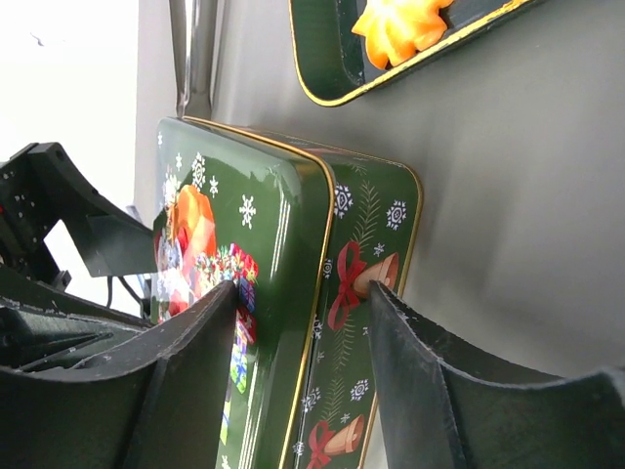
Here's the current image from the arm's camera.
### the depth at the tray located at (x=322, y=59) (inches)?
about 6.9 inches

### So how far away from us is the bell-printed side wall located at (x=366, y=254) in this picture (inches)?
about 5.4 inches

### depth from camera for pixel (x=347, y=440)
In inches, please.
about 6.9 inches

